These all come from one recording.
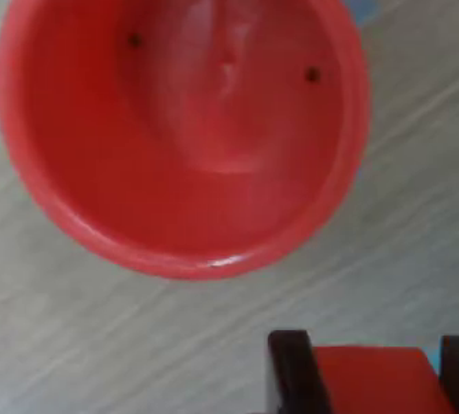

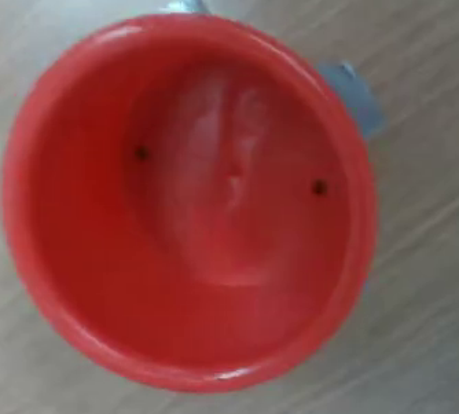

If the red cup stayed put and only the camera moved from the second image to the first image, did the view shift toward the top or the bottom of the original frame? the bottom
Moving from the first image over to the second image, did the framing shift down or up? up
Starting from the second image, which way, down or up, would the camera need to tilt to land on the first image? down
